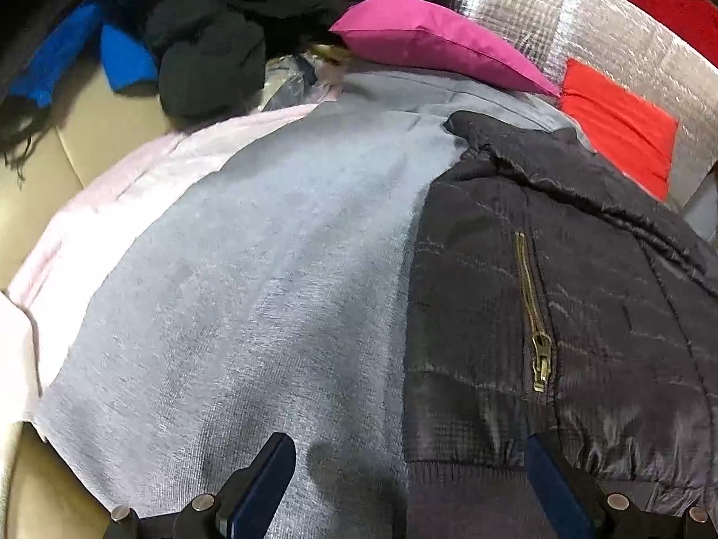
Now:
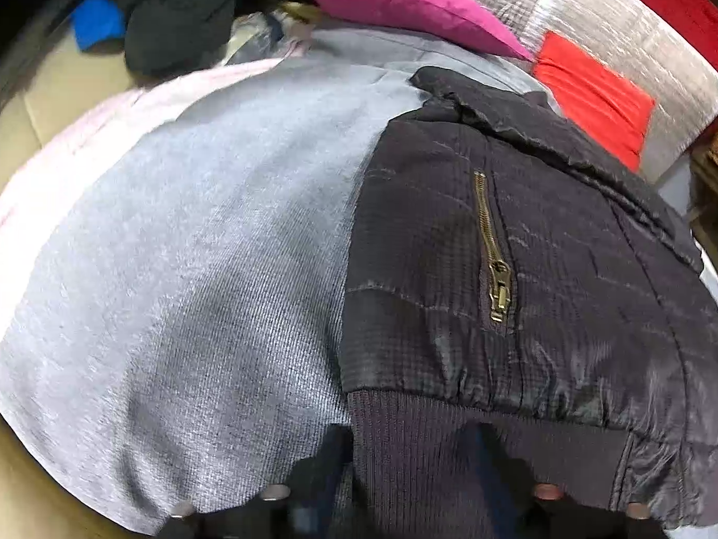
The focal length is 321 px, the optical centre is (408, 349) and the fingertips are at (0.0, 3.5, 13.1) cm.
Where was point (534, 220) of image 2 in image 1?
[571, 281]
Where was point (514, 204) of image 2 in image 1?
[552, 266]
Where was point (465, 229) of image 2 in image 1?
[509, 301]
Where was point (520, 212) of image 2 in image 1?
[558, 273]
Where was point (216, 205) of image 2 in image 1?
[274, 277]
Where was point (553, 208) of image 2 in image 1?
[589, 263]
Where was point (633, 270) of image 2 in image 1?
[664, 319]
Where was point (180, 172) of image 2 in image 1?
[232, 232]
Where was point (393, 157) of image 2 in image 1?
[440, 227]
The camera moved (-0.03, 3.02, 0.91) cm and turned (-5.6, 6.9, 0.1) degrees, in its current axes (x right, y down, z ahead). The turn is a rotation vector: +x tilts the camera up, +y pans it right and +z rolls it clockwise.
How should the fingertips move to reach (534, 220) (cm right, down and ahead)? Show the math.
In image 1: (571, 281)
Lens distortion: too large to triangulate
Depth: about 18.7 cm
Right of the camera: about 8.2 cm
Down from the camera: about -8.4 cm
From the fingertips = (right, down, depth) - fingertips = (8.2, -8.4, 18.7) - (0.0, 3.5, 13.1) = (8.2, -11.9, 5.6) cm
If I closed now, would that point be between the fingertips? no
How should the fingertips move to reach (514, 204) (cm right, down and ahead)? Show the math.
In image 1: (552, 266)
Lens distortion: too large to triangulate
Depth: about 18.8 cm
Right of the camera: about 6.9 cm
Down from the camera: about -9.5 cm
From the fingertips = (right, down, depth) - fingertips = (6.9, -9.5, 18.8) - (0.0, 3.5, 13.1) = (6.9, -13.0, 5.7) cm
If I closed now, would that point be between the fingertips? no
